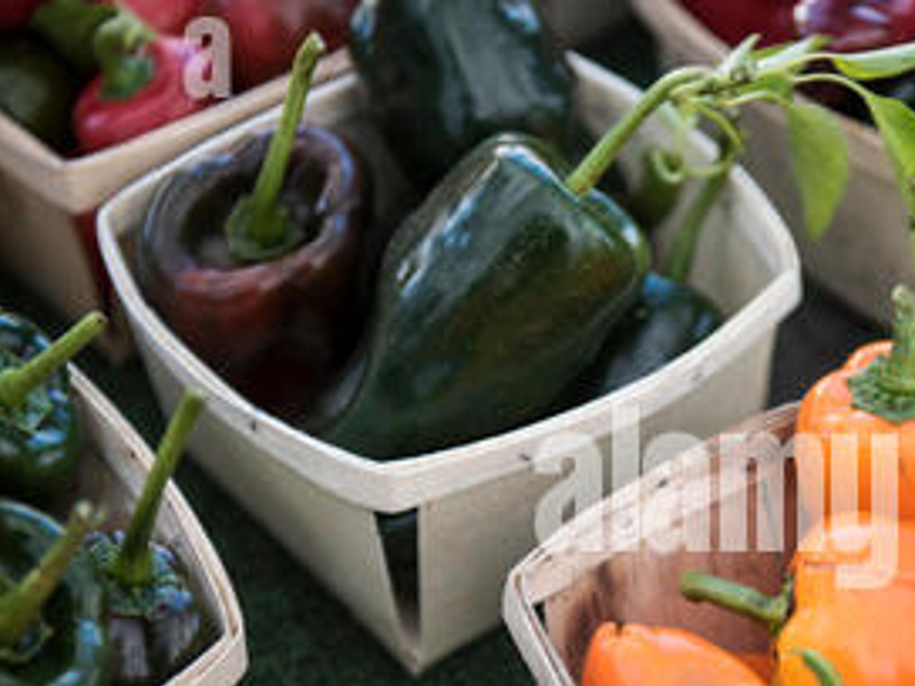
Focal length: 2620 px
Depth estimate for the small green pepper at column 153, row 580, please.
0.55 m

Find the depth of the wrinkled dark green pepper at column 264, row 257.
0.63 m

Between the wrinkled dark green pepper at column 264, row 257 and the small green pepper at column 153, row 580, what's the distance?
0.11 m

Estimate the distance between the camera and the green pepper at column 566, row 260.
0.59 m

Is the distance from the camera to the point at column 92, row 82 smaller than the distance from the camera to the point at column 146, row 647?
no

Measure the point at column 465, row 374 to the green pepper at column 566, row 260, straight line.
0.04 m

